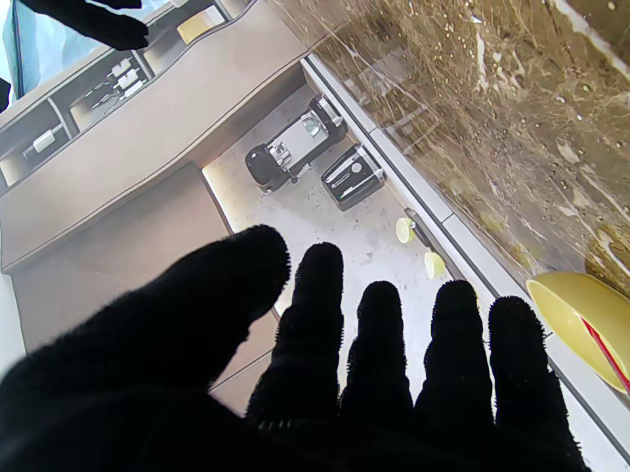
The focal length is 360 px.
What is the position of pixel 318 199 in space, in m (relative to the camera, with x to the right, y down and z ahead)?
(0.010, -0.073, 0.726)

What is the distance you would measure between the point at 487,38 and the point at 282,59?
70.8 cm

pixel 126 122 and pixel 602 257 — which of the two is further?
pixel 126 122

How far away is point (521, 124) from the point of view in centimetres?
20.6

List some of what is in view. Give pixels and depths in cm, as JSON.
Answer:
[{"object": "yellow bowl", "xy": [611, 308], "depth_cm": 21.5}]

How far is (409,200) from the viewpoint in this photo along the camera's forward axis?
2.007 feet

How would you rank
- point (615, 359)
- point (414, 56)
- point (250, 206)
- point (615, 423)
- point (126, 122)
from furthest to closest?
point (126, 122)
point (250, 206)
point (615, 423)
point (414, 56)
point (615, 359)

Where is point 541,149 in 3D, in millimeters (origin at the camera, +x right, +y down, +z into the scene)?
(138, -53, 203)

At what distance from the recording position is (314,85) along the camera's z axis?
31.01 inches

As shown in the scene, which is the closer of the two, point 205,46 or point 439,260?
point 439,260

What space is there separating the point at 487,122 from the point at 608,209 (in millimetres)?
99

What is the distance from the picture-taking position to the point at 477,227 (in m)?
0.434

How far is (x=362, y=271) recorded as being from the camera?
0.646 meters

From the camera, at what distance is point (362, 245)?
660 millimetres

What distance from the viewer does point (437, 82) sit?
269 millimetres

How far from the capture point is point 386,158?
24.72 inches

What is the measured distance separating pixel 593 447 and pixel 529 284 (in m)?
0.331

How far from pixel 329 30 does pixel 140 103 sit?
64.9 centimetres
